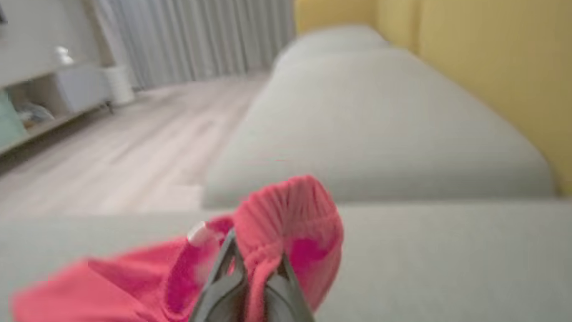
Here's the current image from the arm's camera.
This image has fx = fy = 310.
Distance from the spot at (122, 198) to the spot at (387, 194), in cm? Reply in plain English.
About 117 centimetres.

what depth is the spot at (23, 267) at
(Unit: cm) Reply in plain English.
Roughly 31 centimetres.

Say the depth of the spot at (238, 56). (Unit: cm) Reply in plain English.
Close to 361 centimetres.

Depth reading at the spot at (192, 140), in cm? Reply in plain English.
Maybe 180 centimetres.

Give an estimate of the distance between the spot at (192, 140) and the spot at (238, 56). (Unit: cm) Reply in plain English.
It comes to 208 centimetres.

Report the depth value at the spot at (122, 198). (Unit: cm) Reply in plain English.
It's 126 centimetres away.

